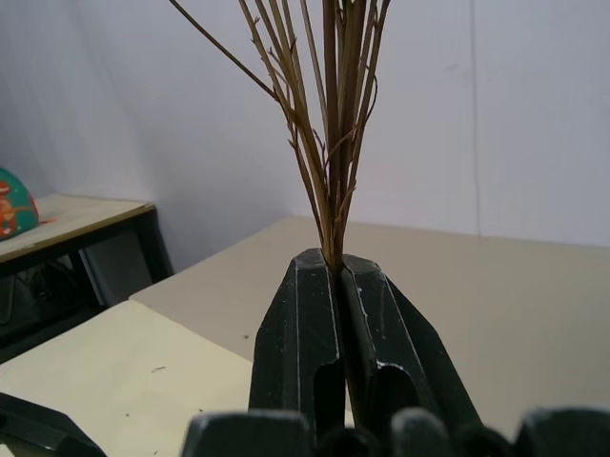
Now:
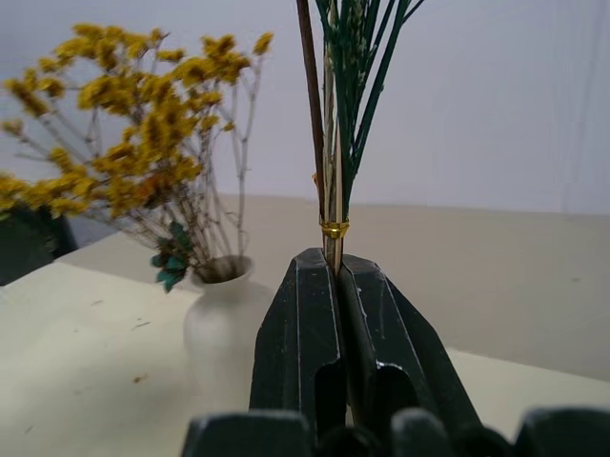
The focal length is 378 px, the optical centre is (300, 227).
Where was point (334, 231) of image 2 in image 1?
moved
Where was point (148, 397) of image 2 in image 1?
out of view
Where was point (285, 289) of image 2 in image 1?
on the gripper
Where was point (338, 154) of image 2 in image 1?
moved
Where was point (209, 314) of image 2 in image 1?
out of view
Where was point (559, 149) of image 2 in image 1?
out of view
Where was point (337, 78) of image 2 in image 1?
moved
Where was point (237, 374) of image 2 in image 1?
out of view
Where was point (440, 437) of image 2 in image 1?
on the gripper
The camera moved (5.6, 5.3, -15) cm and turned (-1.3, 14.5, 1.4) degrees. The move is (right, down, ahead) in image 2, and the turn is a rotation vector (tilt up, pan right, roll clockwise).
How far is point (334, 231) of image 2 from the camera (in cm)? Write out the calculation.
Match in image 1: it moved, so can't triangulate
Depth by eye ~ 8.4 cm
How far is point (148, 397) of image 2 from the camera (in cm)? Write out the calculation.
Match in image 1: out of view, so can't triangulate
Depth by eye ~ 35.3 cm
